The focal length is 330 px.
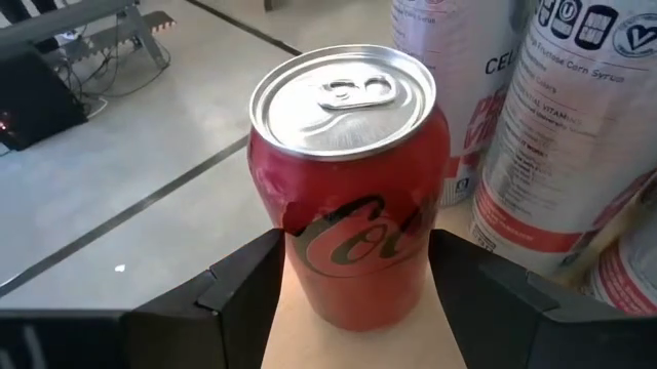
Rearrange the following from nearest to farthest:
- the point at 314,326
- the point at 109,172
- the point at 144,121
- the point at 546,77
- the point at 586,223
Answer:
the point at 546,77, the point at 586,223, the point at 314,326, the point at 109,172, the point at 144,121

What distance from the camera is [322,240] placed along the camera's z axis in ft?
0.33

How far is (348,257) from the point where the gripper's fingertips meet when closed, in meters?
0.007

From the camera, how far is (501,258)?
8.1cm

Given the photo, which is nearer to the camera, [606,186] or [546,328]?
[546,328]

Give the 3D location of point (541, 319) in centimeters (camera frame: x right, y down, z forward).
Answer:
(3.7, 2.3, 5.8)

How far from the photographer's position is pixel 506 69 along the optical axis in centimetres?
13.7

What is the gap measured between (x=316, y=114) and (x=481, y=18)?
78 millimetres

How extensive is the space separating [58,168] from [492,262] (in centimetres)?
245.6

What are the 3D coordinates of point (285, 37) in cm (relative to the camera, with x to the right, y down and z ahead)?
(-36.0, -120.9, 266.2)

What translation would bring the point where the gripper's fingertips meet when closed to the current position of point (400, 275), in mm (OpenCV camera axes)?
(16, 13, 14)

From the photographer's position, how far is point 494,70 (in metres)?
0.14

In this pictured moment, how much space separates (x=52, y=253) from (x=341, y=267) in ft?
6.26

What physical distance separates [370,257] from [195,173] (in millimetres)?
1795

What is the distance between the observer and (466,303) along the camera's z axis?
0.271 feet

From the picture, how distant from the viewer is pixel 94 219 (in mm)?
1611

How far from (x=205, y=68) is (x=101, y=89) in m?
0.79

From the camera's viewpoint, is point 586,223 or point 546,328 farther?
point 586,223

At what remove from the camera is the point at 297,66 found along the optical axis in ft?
0.36

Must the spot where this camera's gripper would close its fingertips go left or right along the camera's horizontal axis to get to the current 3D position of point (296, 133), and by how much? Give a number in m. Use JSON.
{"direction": "left", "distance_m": 0.019}

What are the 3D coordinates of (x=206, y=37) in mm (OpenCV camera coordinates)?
(-1061, -1289, 2831)

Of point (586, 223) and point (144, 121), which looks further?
point (144, 121)

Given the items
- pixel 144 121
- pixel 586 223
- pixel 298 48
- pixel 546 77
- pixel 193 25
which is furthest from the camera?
pixel 193 25

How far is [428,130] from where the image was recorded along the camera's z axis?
91 mm

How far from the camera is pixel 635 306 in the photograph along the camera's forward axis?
0.414ft

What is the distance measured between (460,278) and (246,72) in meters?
2.52

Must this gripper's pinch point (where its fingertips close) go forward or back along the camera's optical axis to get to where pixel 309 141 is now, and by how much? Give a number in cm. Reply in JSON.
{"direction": "back", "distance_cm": 2.2}
